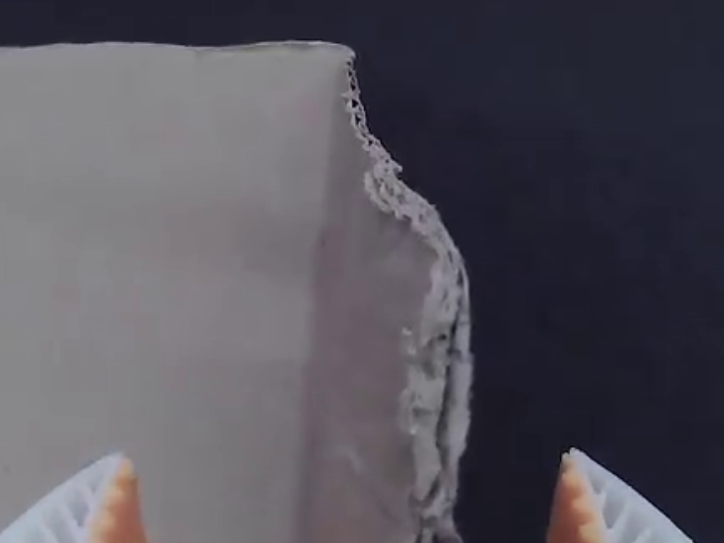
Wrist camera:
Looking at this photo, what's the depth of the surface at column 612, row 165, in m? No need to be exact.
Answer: 0.28 metres
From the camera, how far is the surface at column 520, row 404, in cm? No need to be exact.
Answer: 26 centimetres
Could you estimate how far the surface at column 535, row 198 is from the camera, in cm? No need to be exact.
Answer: 28 centimetres
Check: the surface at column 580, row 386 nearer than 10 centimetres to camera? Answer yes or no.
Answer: no
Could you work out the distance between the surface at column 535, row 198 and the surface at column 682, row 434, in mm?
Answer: 88 millimetres
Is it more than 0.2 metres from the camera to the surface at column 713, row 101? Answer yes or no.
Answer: yes
